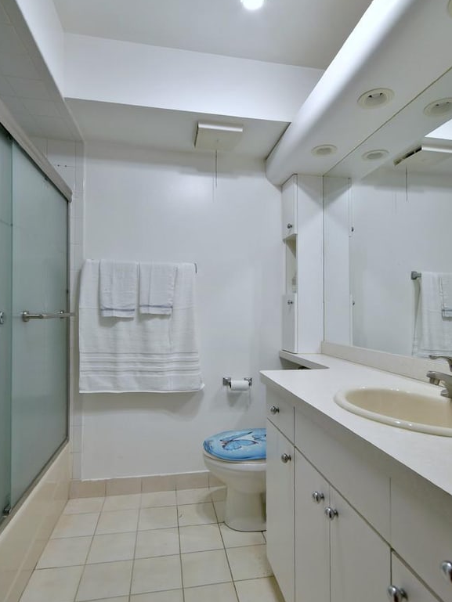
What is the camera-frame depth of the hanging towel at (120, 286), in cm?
204.5
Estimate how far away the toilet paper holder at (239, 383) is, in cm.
221.3
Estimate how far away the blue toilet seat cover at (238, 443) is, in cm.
177.5
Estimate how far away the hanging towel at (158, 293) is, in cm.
207.4
